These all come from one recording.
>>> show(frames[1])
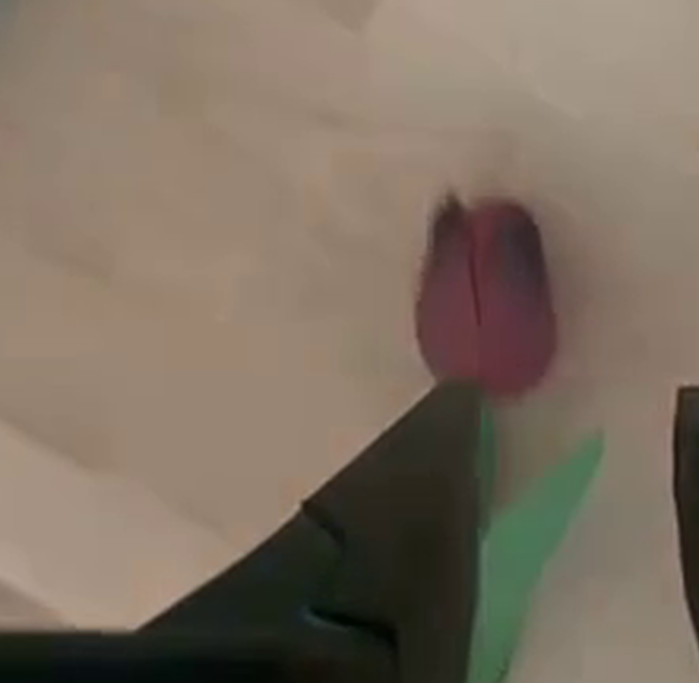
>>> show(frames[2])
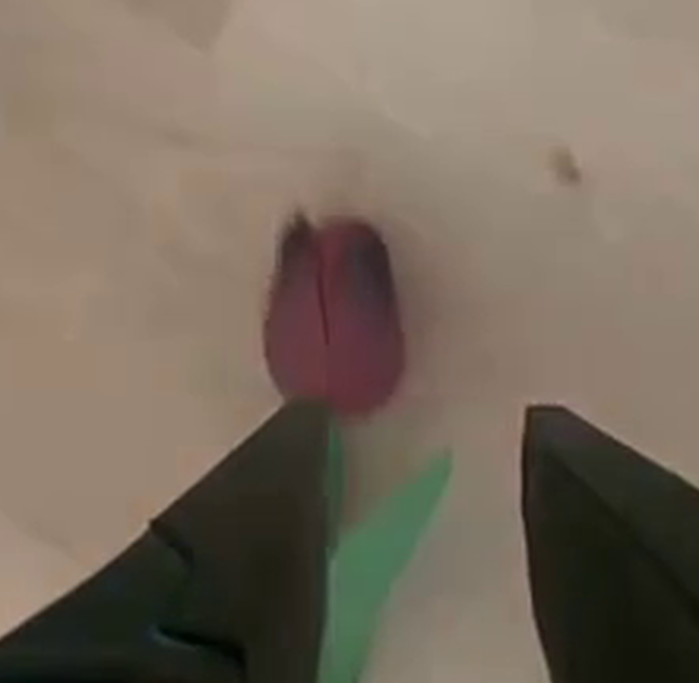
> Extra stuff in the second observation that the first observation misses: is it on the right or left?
Right
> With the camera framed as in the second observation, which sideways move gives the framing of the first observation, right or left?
Left
